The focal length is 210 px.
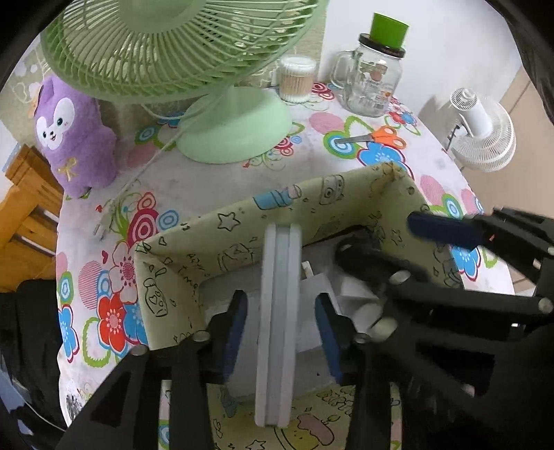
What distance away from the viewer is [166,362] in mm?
69

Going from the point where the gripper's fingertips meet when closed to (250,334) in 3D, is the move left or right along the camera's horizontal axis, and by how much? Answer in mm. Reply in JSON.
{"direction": "left", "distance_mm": 21}

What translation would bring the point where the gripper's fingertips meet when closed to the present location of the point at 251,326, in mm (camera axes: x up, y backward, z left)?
(-28, -19, 20)

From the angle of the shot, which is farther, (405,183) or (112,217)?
(112,217)

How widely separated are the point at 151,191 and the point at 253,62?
0.649ft

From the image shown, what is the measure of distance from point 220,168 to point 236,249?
0.149m

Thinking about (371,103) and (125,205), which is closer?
(125,205)

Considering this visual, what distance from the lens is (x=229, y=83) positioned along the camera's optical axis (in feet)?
0.483

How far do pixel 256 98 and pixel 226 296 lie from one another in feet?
0.908

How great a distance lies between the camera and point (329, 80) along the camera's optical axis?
0.334 metres

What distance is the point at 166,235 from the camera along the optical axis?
111 mm

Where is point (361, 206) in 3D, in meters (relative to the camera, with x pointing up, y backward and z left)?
(0.028, -0.156, -0.064)

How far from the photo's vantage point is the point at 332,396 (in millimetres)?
126

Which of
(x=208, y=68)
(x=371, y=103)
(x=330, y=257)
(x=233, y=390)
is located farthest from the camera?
(x=371, y=103)

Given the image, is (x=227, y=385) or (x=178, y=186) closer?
(x=227, y=385)

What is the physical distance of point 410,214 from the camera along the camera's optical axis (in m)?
0.122

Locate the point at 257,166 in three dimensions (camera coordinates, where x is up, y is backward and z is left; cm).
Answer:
(9.1, -24.6, 2.6)

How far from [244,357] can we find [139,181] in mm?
258

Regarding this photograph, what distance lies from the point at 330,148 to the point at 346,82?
0.448ft

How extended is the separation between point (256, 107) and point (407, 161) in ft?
0.775

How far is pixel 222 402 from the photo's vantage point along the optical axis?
120 mm

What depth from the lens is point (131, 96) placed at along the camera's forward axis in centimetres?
10.8

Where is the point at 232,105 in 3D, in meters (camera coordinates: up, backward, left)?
(0.179, -0.234, 0.062)

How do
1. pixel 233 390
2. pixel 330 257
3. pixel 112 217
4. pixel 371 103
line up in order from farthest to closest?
pixel 371 103 > pixel 112 217 > pixel 330 257 > pixel 233 390

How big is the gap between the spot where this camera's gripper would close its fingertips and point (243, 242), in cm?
4.2

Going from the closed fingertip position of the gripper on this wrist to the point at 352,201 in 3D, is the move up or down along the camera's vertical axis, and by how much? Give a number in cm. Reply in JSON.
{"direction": "up", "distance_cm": 6.3}

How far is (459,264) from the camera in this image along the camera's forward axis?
0.207 metres
